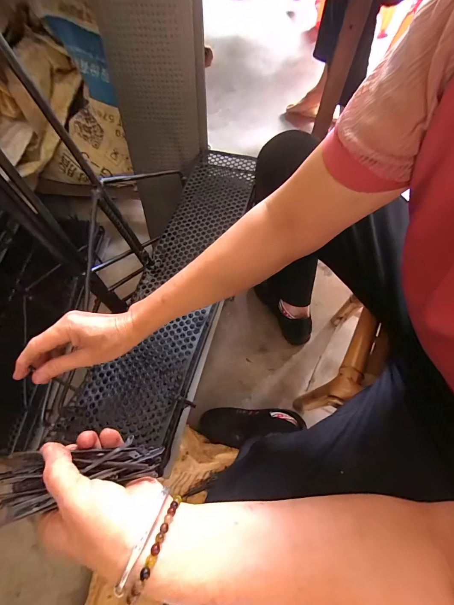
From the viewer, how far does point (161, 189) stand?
26.10 inches

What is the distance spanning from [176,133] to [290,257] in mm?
527

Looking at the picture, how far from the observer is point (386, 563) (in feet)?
0.62

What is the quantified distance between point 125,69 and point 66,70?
0.41 meters

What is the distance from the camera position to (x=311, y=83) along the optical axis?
4.427ft

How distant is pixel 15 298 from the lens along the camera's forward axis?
686 mm

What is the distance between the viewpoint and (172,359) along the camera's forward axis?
0.41m

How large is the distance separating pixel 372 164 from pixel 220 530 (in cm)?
30.3

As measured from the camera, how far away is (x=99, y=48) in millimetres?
600

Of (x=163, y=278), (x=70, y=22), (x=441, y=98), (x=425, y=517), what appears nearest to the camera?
(x=441, y=98)

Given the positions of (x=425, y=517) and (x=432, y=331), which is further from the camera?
(x=432, y=331)

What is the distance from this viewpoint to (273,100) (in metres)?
1.31

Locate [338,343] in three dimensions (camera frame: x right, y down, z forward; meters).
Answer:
(0.312, 0.115, 0.781)

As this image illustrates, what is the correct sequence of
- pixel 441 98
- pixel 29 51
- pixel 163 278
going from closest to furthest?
pixel 441 98
pixel 163 278
pixel 29 51

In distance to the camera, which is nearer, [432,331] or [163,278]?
[432,331]

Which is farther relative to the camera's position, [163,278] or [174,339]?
[163,278]

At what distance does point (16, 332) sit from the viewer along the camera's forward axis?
2.287 feet

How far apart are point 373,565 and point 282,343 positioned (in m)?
0.60

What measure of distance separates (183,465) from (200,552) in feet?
1.52

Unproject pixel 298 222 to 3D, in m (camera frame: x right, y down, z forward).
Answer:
(0.076, -0.085, 0.298)

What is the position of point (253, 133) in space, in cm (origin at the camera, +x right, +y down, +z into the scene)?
(11.2, -72.1, 119.3)

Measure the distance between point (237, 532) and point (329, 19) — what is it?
140.4 cm

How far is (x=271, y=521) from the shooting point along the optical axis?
0.21 metres
